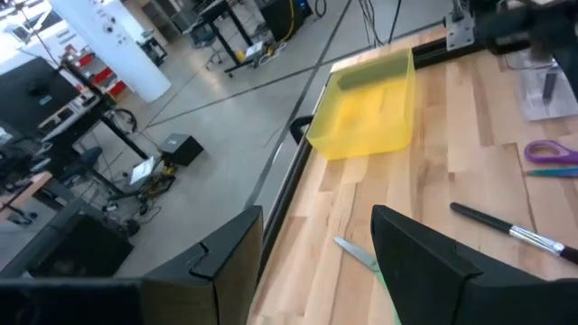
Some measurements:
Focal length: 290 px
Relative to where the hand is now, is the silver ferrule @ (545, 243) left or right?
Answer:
Right.
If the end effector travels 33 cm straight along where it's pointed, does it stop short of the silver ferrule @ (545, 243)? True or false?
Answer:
False.
